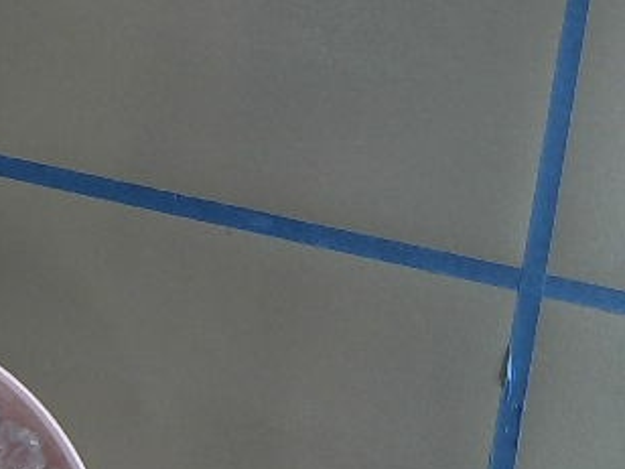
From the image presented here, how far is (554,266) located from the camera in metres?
0.43

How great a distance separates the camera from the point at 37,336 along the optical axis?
0.41 meters

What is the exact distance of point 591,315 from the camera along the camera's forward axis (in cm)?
42.4

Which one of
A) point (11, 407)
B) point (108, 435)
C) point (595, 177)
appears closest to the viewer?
point (11, 407)

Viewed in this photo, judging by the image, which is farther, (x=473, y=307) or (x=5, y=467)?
(x=473, y=307)

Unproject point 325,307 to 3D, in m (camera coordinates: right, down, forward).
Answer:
(0.005, 0.032, 0.417)

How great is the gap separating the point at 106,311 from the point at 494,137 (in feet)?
0.63

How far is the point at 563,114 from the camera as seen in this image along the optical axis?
0.44 m

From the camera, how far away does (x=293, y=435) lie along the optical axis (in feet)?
1.33

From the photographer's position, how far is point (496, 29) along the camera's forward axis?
445 mm

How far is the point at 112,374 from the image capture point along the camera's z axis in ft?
1.33

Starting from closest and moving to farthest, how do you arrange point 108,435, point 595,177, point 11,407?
point 11,407, point 108,435, point 595,177

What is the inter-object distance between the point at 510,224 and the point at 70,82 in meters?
0.21

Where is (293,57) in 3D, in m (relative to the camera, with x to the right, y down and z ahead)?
(-0.009, -0.083, 0.438)

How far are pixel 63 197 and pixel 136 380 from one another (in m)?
0.09

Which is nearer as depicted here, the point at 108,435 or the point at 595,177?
the point at 108,435

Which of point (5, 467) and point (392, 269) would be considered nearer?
point (5, 467)

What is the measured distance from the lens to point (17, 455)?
14.18 inches

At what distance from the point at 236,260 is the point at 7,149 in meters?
0.12

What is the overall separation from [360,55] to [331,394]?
156 millimetres

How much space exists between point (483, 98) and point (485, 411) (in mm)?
140

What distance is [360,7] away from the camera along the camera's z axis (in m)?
0.44

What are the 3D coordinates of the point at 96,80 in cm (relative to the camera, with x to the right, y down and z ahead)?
(-10.1, -7.2, 43.0)
